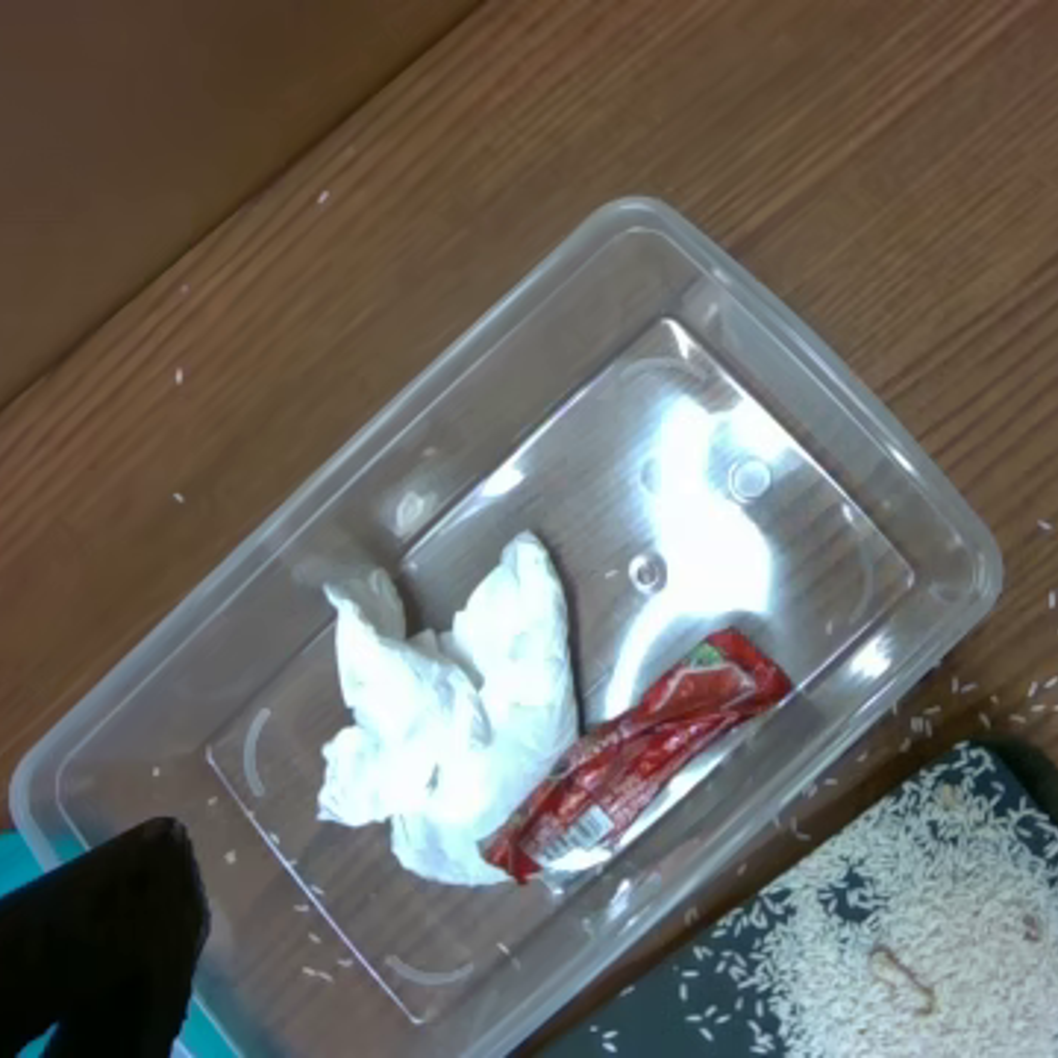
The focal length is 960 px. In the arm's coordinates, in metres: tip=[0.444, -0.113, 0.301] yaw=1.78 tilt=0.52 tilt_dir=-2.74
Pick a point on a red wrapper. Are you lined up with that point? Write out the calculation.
Red wrapper: pixel (724, 686)
Spot straight below the gripper: (735, 669)
Error right in the picture ~ -0.004 m
Error up in the picture ~ -0.006 m
Picture right, in the arm's axes = (cos(yaw), sin(yaw)) = (cos(1.78), sin(1.78)) = (-0.208, 0.978)
Picture up, in the arm's axes = (-sin(yaw), cos(yaw)) = (-0.978, -0.208)
Move = error right * picture right + error up * picture up = -0.004 * (-0.208, 0.978) + (-0.006) * (-0.978, -0.208) = (0.007, -0.003) m
Target = tip + move = (0.444, -0.113) + (0.007, -0.003) = (0.451, -0.116) m
Length of the move = sqrt(0.007**2 + (-0.003)**2) = 0.008 m
Lined up (within 0.02 m)? 0.008 < 0.02, so yes
